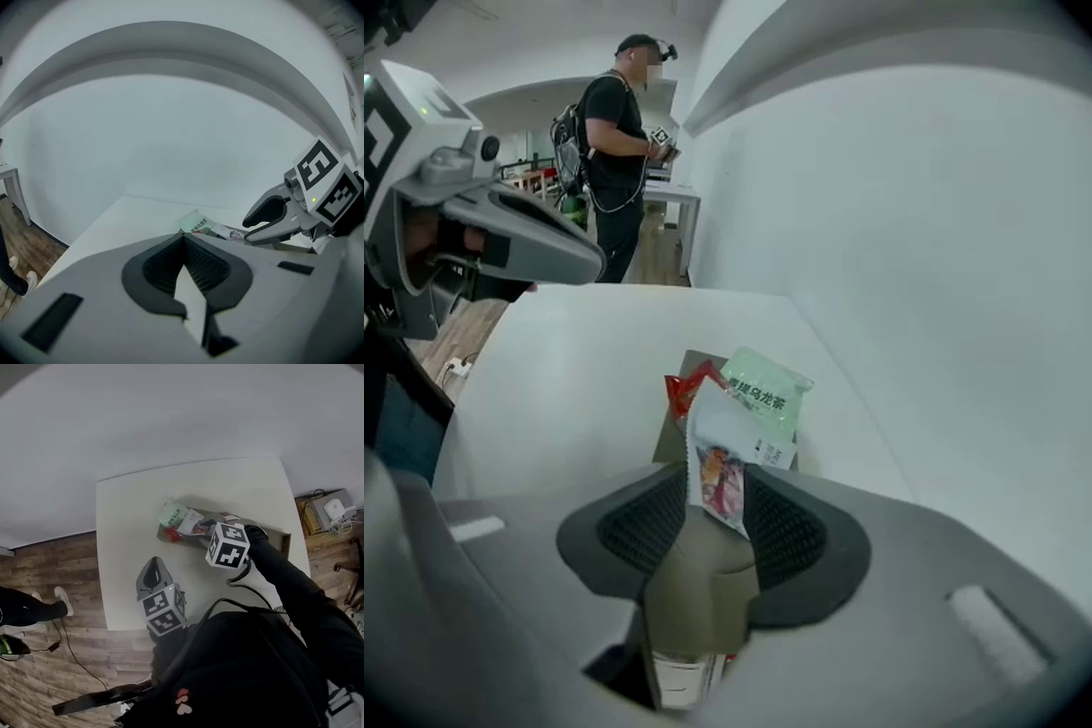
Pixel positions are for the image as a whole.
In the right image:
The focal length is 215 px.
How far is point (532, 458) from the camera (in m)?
0.169
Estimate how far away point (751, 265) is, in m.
0.745
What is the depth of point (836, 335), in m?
0.393
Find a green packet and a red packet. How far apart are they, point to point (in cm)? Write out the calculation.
Green packet: pixel (765, 396), depth ≈ 19.9 cm
Red packet: pixel (687, 387), depth ≈ 18.3 cm
Offset in the image plane ≈ 7.2 cm
Depth offset = 19.9 - 18.3 = 1.6 cm
Straight-line distance = √(offset in the image plane² + depth offset²) = √(7.2² + 1.6²) = 7.4 cm
